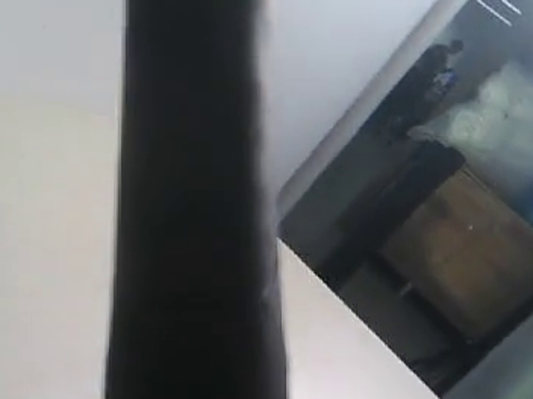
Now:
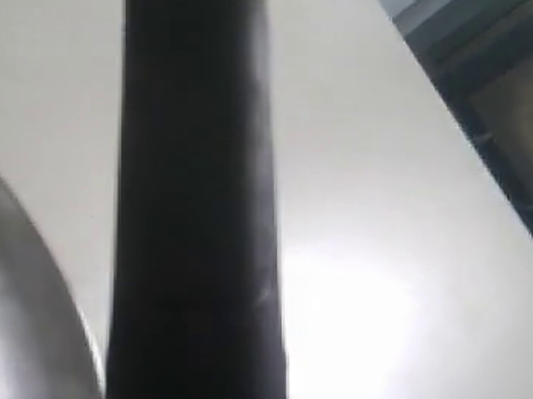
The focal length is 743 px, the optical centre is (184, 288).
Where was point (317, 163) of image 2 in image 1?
hidden
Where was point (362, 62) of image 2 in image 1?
hidden
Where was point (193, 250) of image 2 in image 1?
moved
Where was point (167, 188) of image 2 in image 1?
moved
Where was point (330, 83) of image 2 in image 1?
hidden
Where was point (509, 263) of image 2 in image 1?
out of view
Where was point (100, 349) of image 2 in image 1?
out of view
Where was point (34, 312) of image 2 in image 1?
out of view
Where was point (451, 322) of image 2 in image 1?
out of view
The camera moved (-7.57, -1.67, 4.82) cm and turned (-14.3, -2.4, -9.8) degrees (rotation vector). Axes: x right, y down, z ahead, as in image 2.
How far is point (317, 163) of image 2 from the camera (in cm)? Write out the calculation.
Match in image 1: hidden, so can't triangulate
Depth ≈ 53.4 cm
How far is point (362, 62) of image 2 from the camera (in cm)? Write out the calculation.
Match in image 1: hidden, so can't triangulate
Depth ≈ 73.6 cm
